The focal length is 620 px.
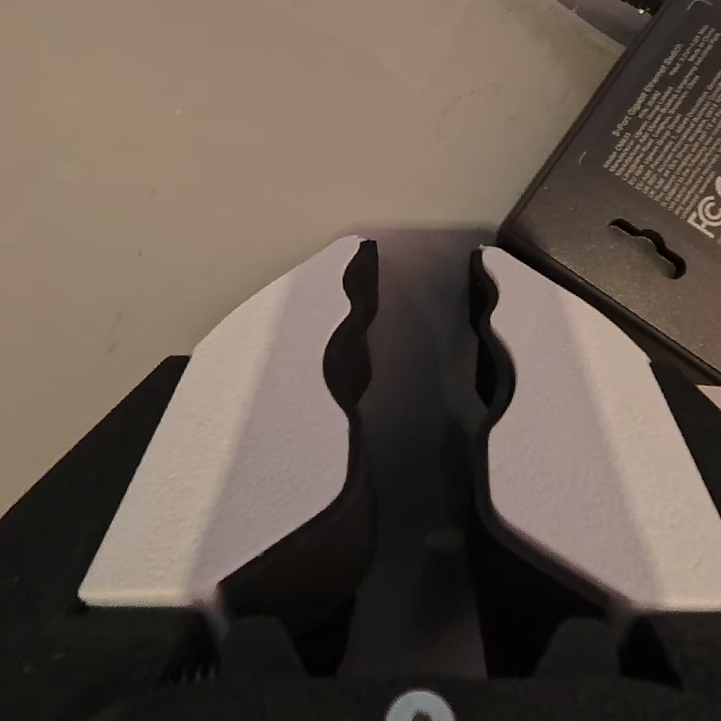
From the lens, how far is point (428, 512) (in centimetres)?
13.8

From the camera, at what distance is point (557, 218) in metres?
0.117

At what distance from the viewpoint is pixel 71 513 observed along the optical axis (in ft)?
0.247

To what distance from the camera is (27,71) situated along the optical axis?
6.17 inches
